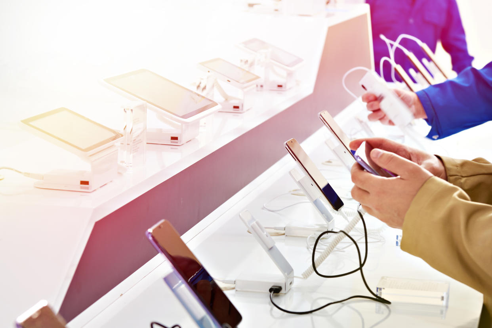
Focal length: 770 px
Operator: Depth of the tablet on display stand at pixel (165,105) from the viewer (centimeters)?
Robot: 146 centimeters.
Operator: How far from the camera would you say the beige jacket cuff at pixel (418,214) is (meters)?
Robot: 1.20 meters.
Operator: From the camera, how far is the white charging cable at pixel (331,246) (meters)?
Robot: 1.46 meters.
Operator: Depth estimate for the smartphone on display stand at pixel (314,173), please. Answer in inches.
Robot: 57 inches.
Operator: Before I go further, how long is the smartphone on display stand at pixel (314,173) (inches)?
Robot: 6 inches.
